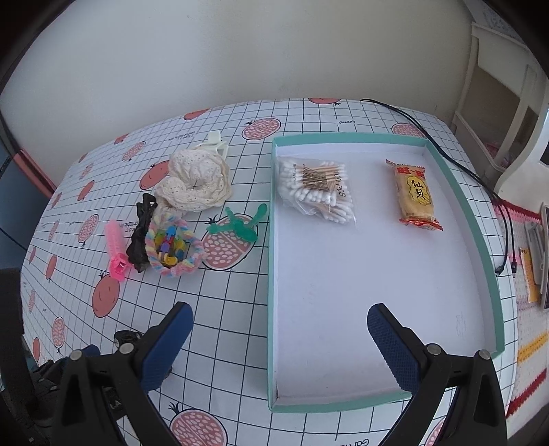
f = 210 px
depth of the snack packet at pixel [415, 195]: 17.9 cm.
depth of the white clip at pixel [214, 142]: 28.5 cm.
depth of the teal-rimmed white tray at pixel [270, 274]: 16.7 cm.
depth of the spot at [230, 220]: 22.7 cm.
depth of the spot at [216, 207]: 24.9 cm.
